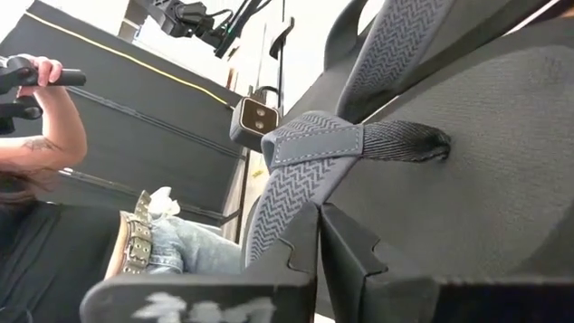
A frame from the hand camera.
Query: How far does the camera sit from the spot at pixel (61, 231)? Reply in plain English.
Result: Somewhere near 0.51m.
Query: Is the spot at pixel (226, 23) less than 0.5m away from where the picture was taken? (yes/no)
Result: No.
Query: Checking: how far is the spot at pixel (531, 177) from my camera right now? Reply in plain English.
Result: The spot at pixel (531, 177) sits about 0.11m away.
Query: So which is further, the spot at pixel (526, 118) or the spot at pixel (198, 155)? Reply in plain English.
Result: Probably the spot at pixel (198, 155).
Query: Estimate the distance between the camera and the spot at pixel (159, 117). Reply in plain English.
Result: That's 2.17m.
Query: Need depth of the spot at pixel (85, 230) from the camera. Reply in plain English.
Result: Approximately 0.53m.
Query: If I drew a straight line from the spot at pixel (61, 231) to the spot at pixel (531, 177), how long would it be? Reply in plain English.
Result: Around 0.65m.
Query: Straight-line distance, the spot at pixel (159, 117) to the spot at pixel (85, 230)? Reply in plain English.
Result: Around 1.79m, point to point.
